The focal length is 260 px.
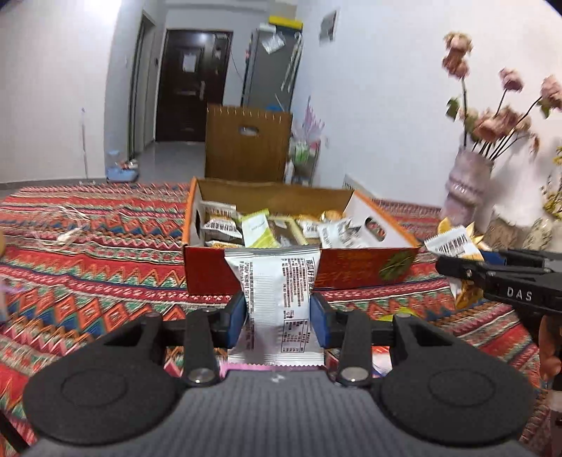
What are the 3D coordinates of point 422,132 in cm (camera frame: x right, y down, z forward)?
(61.0, -43.2, 94.1)

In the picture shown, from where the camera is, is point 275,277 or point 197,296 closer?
point 275,277

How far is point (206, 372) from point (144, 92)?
167.08 inches

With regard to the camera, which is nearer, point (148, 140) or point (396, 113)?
point (396, 113)

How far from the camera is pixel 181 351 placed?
225 millimetres

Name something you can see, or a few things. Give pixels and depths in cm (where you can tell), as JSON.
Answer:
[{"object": "white snack packet", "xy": [278, 281], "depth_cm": 14.6}, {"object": "white cable", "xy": [67, 225]}]

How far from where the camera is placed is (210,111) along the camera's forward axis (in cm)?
103.7

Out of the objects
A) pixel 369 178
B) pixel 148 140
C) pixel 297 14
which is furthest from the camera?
pixel 148 140

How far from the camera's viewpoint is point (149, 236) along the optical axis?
1.262 feet

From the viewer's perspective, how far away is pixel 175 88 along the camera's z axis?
373.5cm

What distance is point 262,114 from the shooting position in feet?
3.659

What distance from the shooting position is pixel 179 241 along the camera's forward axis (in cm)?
38.8

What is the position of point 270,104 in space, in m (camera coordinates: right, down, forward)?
(-0.099, -1.464, 2.720)

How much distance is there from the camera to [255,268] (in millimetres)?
147

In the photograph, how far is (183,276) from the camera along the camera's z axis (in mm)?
321

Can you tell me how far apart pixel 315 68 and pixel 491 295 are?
249.4cm

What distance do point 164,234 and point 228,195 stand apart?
139 mm

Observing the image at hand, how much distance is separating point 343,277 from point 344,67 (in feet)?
5.838
